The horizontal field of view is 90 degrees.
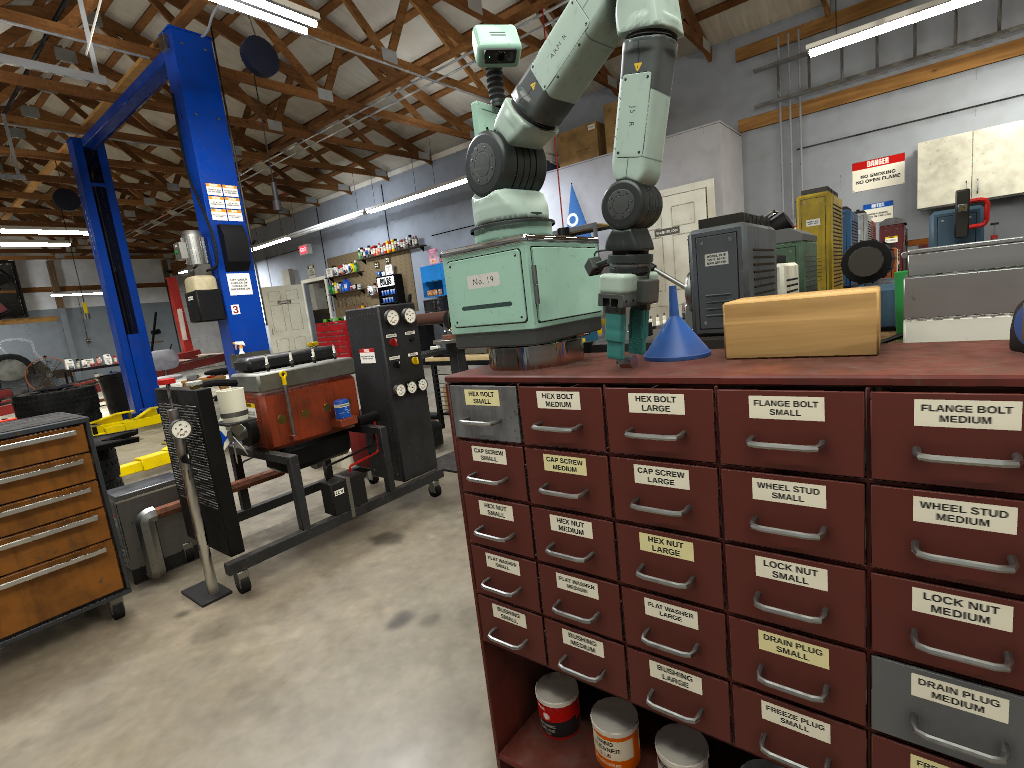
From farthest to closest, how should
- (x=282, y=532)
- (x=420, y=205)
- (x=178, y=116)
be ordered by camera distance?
(x=420, y=205) → (x=178, y=116) → (x=282, y=532)

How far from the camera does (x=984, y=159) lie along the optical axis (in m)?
4.724

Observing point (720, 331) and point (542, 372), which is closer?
point (542, 372)

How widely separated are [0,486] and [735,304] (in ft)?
7.683

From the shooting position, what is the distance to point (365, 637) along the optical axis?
5.738 feet

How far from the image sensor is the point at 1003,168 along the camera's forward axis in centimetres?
466.1

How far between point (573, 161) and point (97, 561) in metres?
6.565

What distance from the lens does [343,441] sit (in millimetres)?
2724

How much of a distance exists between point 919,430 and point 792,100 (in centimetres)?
669.3

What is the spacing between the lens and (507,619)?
1.039 meters

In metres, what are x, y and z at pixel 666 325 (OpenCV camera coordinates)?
(0.270, -0.102, 0.899)

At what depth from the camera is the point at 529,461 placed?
922 millimetres

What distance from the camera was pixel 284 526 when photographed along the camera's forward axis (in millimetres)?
2806

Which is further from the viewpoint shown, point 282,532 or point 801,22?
point 801,22

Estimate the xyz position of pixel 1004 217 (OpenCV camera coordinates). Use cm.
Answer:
(471.3, -159.3, 492.8)

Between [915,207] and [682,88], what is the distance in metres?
2.988

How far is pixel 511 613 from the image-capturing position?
1.028 m

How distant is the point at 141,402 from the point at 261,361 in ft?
18.337

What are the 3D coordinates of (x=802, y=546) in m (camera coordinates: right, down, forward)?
(0.376, 0.210, 0.666)

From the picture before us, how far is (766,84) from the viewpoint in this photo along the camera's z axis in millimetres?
5894

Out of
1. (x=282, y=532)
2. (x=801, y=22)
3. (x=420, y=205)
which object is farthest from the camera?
(x=420, y=205)

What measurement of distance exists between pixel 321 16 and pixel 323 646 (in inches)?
277.92

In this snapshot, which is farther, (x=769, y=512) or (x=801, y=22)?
(x=801, y=22)
